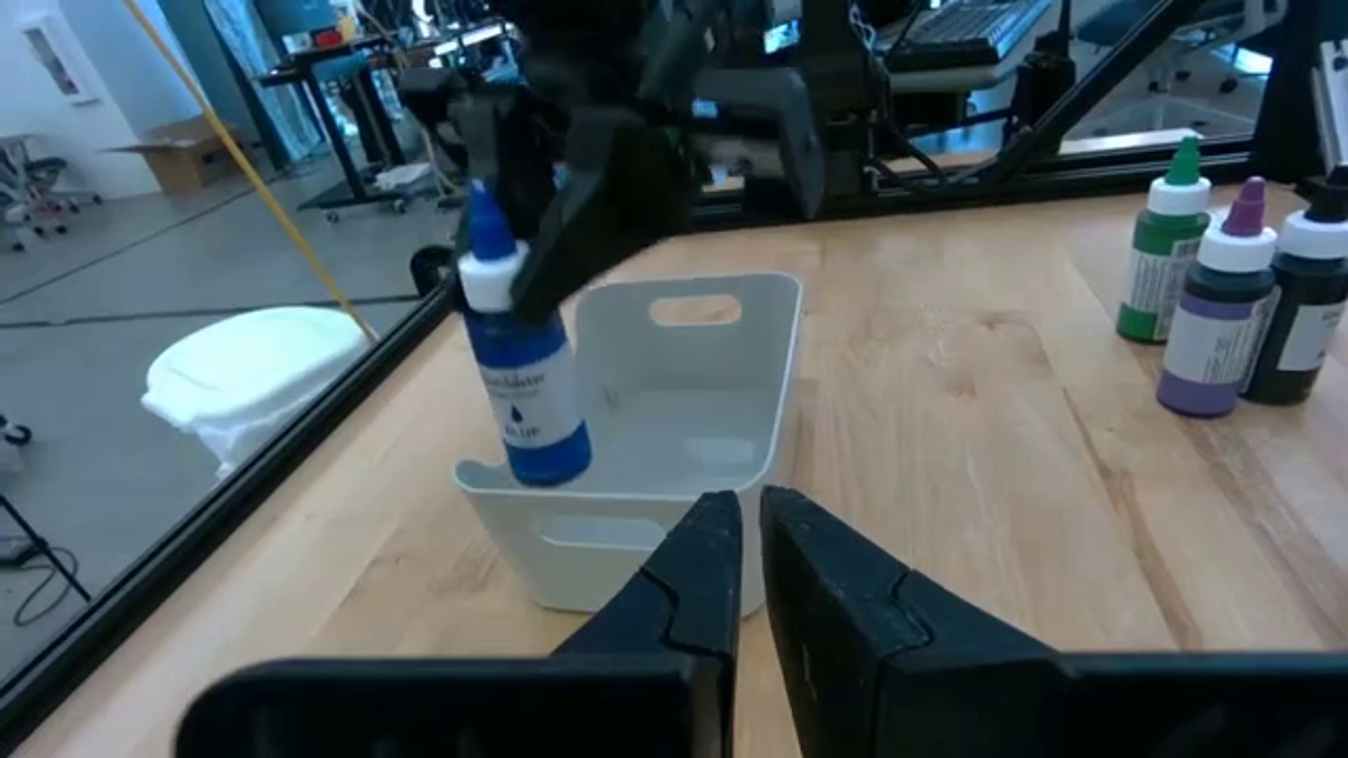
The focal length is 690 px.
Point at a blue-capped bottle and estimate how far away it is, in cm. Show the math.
Location: (521, 348)
Edge pixels: (472, 347), (560, 319)
Size in the image = √((560 - 472)² + (347 - 319)²) = 92 px
True size ≈ 3.4 cm
Depth = focal length · true size / size in the image = 690 · 3.4 / 92 = 25.5 cm
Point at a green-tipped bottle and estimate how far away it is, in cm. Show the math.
Location: (1172, 220)
Edge pixels: (1130, 337), (1197, 153)
Size in the image = √((1197 - 1130)² + (337 - 153)²) = 196 px
True size ≈ 11.3 cm
Depth = focal length · true size / size in the image = 690 · 11.3 / 196 = 39.8 cm
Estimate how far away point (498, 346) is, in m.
0.248
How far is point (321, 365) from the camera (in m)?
1.215
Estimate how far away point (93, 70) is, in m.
4.414
